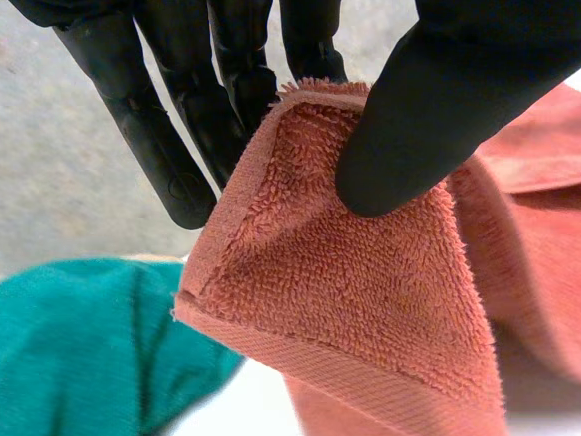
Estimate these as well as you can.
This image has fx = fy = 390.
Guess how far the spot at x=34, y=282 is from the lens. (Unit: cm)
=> Depth: 32.4cm.
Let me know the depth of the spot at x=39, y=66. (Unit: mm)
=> About 578mm from the camera.
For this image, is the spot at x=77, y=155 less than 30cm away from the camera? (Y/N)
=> N
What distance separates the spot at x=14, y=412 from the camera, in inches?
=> It's about 9.9in away.
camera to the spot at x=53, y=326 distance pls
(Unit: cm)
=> Looks like 28.0cm.
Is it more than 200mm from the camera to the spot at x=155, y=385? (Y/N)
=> Y
